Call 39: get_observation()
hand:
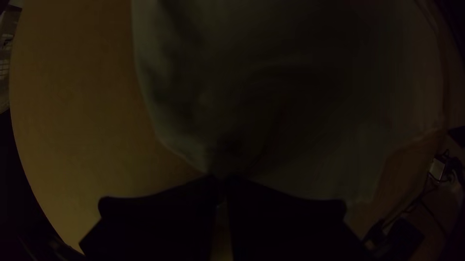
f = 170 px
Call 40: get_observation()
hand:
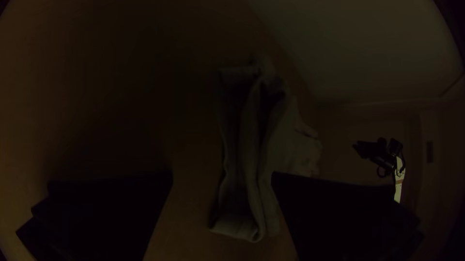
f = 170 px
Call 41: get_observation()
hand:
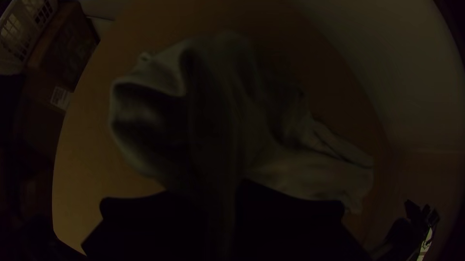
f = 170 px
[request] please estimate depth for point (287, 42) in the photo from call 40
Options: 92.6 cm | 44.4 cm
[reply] 44.4 cm
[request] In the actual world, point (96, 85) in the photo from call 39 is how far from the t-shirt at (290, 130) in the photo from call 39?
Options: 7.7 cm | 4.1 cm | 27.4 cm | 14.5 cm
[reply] 14.5 cm
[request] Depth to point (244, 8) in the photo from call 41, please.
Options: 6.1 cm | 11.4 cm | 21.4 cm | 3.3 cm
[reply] 21.4 cm
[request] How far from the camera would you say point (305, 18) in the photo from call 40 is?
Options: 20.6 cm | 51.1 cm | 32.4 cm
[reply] 32.4 cm
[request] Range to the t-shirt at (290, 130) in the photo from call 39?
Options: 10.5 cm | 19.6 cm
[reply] 10.5 cm
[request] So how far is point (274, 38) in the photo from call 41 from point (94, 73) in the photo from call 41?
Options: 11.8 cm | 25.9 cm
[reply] 25.9 cm
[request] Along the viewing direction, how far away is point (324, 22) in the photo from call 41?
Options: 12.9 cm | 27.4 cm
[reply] 27.4 cm
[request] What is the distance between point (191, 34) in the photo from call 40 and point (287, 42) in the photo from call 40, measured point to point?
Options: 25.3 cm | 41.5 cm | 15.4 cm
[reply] 41.5 cm
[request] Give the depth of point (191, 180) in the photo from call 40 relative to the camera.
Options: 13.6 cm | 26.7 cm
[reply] 13.6 cm
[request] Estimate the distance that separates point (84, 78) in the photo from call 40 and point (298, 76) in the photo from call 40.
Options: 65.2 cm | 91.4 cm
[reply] 65.2 cm
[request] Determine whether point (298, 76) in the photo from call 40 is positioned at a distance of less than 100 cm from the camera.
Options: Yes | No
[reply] Yes
